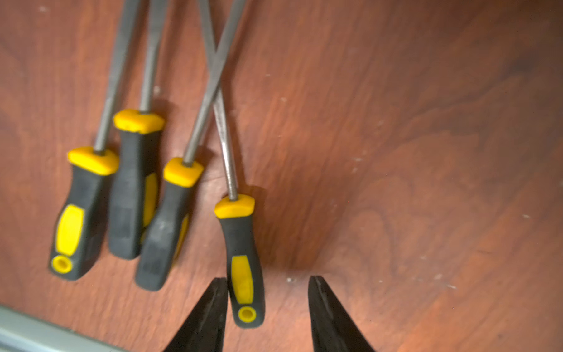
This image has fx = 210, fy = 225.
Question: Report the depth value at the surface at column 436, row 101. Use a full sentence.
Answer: In camera coordinates, the surface at column 436, row 101 has a depth of 3.4 in.

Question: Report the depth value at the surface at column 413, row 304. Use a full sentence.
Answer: In camera coordinates, the surface at column 413, row 304 has a depth of 4.5 in.

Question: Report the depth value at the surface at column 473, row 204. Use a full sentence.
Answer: In camera coordinates, the surface at column 473, row 204 has a depth of 3.9 in.

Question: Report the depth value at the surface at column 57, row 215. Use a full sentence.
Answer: In camera coordinates, the surface at column 57, row 215 has a depth of 3.8 in.

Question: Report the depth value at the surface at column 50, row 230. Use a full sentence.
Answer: In camera coordinates, the surface at column 50, row 230 has a depth of 3.9 in.

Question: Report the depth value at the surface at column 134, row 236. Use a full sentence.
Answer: In camera coordinates, the surface at column 134, row 236 has a depth of 3.4 in.

